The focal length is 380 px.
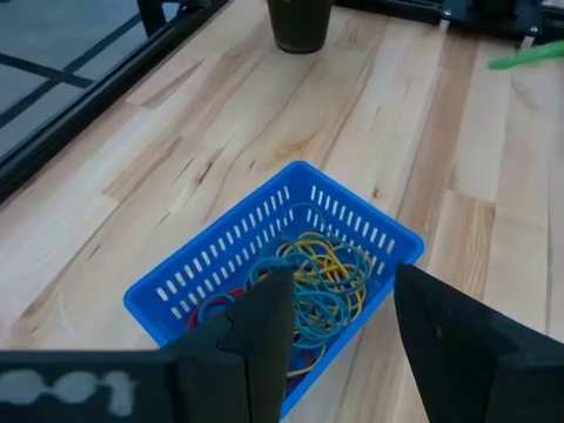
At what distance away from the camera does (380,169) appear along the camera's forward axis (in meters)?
0.35

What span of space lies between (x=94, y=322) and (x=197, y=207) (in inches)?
4.61

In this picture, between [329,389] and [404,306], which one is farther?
[329,389]

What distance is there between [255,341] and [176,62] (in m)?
0.48

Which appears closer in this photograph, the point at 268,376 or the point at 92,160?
the point at 268,376

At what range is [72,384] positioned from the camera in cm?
3.7

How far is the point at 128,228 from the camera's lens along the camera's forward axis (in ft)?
1.07

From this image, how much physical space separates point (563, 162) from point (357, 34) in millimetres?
298

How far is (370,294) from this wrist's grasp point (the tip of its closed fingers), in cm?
17.3

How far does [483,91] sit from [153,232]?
1.254ft

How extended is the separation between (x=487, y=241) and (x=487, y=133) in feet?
0.45

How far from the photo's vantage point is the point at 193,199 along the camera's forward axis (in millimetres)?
342

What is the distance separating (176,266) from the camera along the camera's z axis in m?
0.24

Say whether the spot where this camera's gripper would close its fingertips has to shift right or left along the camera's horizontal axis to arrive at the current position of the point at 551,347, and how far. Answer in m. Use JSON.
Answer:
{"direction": "right", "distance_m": 0.025}

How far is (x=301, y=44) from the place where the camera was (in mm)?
467

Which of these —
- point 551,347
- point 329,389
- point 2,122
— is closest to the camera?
point 551,347

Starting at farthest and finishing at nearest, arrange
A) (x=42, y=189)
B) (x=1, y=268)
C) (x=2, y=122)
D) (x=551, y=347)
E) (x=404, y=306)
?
(x=2, y=122)
(x=42, y=189)
(x=1, y=268)
(x=404, y=306)
(x=551, y=347)

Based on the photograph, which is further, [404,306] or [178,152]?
[178,152]

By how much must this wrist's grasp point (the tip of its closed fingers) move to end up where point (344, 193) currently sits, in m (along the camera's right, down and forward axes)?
(0.025, -0.033, 0.155)

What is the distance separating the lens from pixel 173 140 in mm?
390

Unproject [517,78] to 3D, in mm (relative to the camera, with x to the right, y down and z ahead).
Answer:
(281, -159, 431)

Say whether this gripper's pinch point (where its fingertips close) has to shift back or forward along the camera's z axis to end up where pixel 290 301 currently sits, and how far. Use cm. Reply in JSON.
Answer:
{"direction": "back", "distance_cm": 1.9}

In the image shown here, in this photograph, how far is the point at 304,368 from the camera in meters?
0.24

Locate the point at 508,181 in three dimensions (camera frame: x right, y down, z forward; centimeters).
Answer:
(20.9, -2.8, 33.5)

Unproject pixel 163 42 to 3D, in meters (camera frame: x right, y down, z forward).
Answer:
(-0.144, -0.208, 0.481)

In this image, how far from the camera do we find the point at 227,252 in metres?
0.27

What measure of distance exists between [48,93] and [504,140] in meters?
2.04
